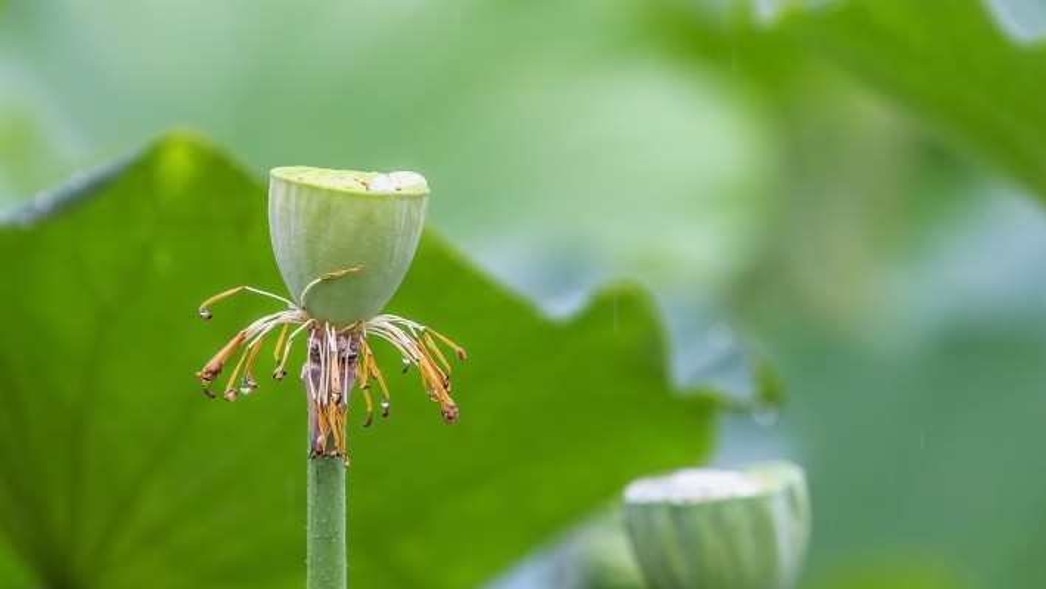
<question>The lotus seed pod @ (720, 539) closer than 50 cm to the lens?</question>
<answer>Nope.</answer>
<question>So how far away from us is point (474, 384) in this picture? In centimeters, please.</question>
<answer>That's 97.9 cm.</answer>
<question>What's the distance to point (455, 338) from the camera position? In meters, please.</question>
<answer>Its depth is about 0.973 m.</answer>
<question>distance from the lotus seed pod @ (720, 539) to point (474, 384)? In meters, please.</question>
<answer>About 0.234 m, straight-line.</answer>
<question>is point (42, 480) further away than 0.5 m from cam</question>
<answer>Yep.</answer>
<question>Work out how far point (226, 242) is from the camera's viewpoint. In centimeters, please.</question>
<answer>Looks like 91.3 cm.</answer>
